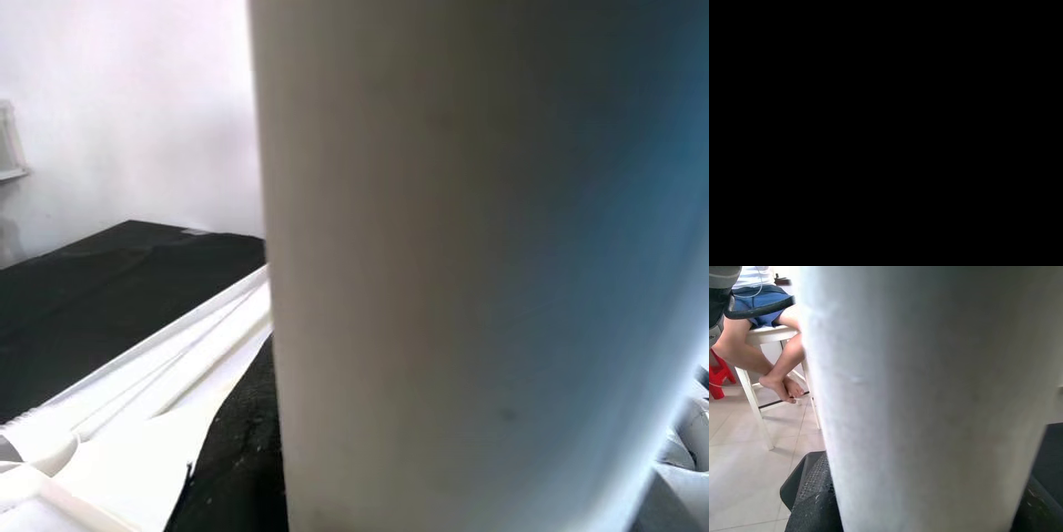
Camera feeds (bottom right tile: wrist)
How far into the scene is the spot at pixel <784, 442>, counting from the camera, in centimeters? 121.8cm
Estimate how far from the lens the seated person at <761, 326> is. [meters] 0.985m
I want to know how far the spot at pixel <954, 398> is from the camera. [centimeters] 4.7cm
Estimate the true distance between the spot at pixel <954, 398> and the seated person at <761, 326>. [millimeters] 1138mm
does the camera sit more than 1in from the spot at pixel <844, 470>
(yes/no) Yes
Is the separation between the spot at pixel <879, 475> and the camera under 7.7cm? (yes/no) Yes
